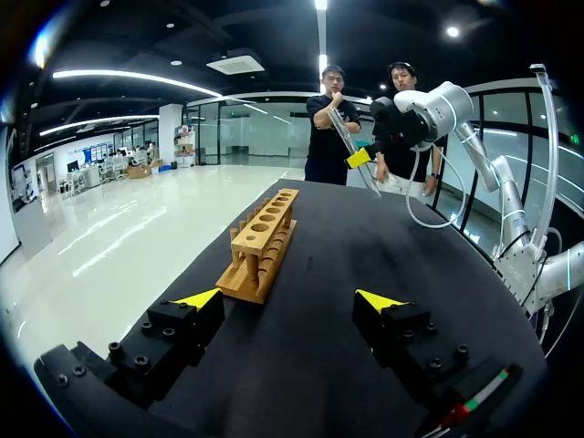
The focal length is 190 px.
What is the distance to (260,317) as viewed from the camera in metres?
0.211

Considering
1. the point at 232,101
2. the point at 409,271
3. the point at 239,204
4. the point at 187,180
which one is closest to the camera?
the point at 409,271

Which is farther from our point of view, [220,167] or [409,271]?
[220,167]

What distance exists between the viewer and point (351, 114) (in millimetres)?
1162

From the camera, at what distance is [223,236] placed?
1.269 ft

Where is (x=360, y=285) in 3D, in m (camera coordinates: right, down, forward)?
(0.099, 0.096, 0.272)

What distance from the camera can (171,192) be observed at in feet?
11.283

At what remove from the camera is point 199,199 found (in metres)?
3.157

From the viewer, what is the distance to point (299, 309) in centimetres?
22.7

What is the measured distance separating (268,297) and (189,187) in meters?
4.256

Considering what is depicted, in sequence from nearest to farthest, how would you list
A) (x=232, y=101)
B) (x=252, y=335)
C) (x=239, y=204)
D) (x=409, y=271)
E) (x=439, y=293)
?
(x=252, y=335), (x=439, y=293), (x=409, y=271), (x=239, y=204), (x=232, y=101)

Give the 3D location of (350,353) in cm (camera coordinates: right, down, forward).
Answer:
(5.8, 14.0, 16.5)

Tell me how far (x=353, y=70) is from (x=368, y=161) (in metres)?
4.404

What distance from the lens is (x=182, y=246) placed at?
5.920ft

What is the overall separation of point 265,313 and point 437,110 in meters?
0.477

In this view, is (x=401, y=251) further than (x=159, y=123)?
No

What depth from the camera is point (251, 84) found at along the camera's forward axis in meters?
4.218

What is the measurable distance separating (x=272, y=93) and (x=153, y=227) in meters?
4.916

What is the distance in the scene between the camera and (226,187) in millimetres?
3622

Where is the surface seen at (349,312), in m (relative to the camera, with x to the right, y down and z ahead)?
(0.069, 0.116, 0.222)

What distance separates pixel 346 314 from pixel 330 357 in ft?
0.222

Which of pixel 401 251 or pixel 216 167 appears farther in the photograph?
pixel 216 167

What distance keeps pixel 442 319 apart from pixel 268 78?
17.921ft
